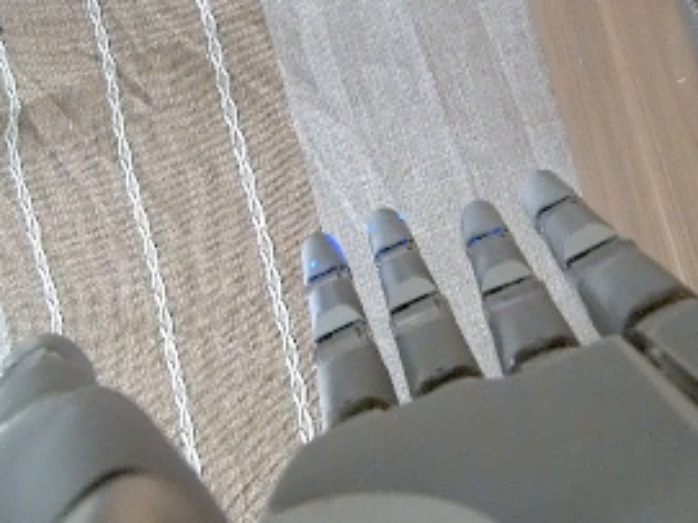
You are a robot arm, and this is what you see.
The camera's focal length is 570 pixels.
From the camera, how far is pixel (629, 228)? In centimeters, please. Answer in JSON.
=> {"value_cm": 37.2}
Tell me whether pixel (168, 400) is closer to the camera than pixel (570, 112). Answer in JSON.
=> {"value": false}
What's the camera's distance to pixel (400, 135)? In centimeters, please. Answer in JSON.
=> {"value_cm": 50.8}
